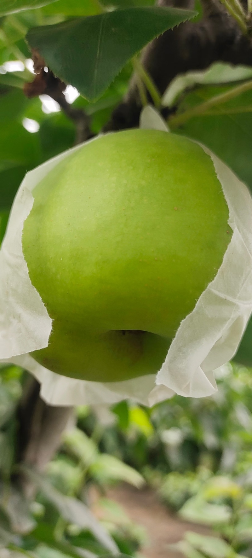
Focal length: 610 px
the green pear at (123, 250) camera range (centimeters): 20.4
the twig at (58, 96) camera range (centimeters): 28.5
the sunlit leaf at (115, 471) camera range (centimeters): 70.5
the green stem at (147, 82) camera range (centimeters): 26.7
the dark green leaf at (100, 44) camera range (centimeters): 21.4
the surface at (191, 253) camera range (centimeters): 20.6
